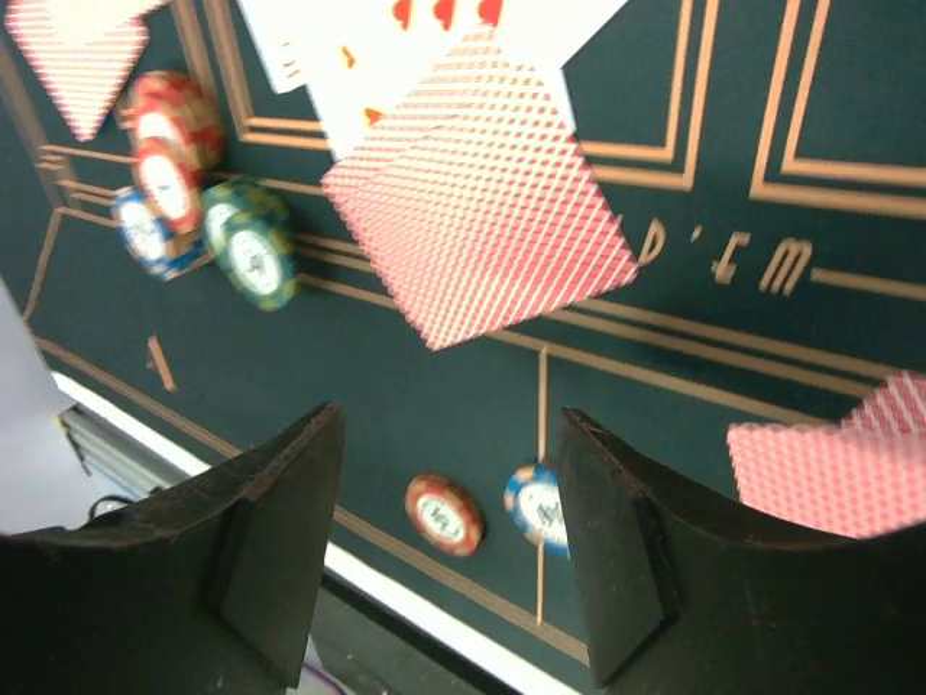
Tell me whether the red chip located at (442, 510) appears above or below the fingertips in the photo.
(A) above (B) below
(B)

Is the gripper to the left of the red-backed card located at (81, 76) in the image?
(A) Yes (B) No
(B)

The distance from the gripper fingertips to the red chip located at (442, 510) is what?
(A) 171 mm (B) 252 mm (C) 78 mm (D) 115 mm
(D)

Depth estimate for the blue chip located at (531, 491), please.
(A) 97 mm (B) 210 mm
(B)

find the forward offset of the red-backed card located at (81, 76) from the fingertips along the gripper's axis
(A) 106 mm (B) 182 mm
(B)

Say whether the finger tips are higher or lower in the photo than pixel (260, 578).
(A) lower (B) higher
(B)

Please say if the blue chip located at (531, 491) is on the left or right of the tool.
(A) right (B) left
(A)

